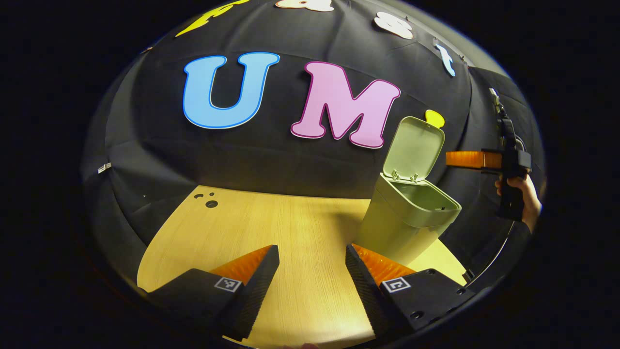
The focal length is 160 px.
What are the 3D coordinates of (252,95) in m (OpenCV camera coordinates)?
(-0.181, -0.300, 0.399)

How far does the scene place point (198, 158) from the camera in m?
0.529

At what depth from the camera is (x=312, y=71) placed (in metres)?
0.385

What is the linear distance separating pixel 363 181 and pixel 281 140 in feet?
1.289

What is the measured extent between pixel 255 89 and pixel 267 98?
0.053 meters

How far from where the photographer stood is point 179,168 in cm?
53.8

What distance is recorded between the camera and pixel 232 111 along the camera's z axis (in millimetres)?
419

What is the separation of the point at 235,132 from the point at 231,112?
0.087m

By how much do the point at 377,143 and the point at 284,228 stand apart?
1.649 feet

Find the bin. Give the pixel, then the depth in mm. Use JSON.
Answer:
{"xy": [409, 220], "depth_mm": 263}

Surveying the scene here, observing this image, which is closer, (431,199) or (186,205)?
(431,199)

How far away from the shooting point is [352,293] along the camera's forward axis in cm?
30.4

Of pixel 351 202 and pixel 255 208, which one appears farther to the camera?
pixel 351 202

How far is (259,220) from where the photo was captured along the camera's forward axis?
0.533 m

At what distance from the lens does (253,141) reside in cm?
51.6

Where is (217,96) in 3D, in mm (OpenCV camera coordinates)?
(-304, -309, 376)

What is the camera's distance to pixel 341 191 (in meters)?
0.691

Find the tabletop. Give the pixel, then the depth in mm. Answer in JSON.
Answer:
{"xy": [271, 228], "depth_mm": 509}

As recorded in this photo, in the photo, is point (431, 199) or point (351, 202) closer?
point (431, 199)
